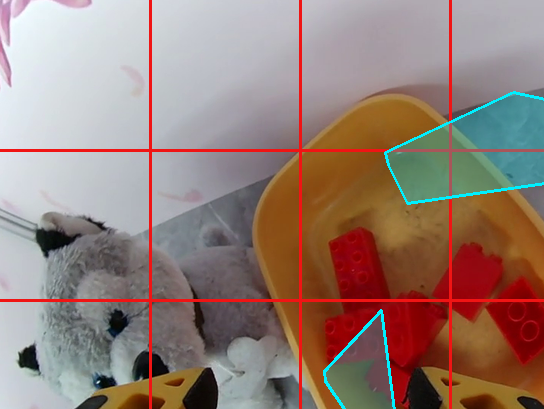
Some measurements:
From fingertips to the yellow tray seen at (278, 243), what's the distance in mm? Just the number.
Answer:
170
